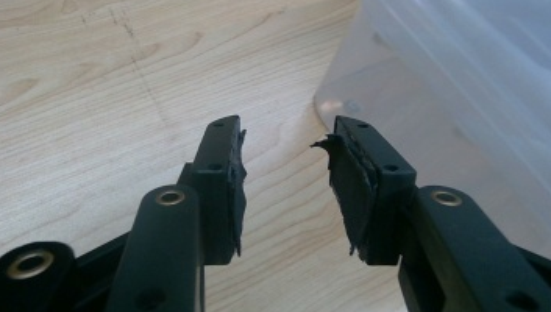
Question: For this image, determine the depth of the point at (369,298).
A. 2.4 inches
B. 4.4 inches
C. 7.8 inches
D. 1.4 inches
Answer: C

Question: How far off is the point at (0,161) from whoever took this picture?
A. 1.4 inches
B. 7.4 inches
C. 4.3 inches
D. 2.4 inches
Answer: B

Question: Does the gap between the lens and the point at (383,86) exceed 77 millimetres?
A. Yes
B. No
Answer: A

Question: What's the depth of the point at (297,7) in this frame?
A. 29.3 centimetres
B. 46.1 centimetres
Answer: A

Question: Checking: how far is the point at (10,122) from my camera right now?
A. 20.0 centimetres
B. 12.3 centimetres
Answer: A

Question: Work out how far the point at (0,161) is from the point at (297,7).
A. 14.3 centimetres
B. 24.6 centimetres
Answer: B

